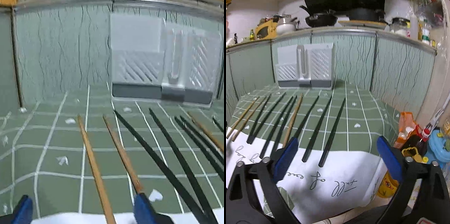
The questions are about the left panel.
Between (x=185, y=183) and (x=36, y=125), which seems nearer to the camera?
(x=185, y=183)

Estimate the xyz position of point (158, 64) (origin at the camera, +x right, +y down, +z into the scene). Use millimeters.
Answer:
(93, -96, 371)

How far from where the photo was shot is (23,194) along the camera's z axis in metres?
0.173

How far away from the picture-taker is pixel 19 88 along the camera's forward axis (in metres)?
0.864

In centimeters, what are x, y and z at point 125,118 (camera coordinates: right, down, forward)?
(2.2, 1.0, 31.9)

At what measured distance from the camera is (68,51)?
2.511 ft

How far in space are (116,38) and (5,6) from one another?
650 mm

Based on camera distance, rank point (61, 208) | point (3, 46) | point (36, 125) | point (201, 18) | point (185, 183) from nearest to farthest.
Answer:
point (61, 208), point (185, 183), point (36, 125), point (201, 18), point (3, 46)

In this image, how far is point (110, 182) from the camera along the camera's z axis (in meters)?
0.182

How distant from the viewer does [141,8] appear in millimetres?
660

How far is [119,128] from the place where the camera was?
28.5 centimetres

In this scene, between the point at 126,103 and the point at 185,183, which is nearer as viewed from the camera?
the point at 185,183

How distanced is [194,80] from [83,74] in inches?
20.02

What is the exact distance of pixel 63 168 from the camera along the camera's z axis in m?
0.194

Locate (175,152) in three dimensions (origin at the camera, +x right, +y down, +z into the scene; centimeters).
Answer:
(8.4, 4.9, 23.9)

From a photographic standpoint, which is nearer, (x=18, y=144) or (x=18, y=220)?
(x=18, y=220)

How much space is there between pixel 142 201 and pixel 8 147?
0.206 meters

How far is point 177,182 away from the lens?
0.187m

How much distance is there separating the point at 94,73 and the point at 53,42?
8.69 inches

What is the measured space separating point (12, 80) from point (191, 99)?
30.26 inches

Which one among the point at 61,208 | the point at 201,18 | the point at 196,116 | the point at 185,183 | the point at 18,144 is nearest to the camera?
the point at 61,208

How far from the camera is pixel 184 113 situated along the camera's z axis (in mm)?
365

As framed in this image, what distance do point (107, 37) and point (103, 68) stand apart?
0.131 metres
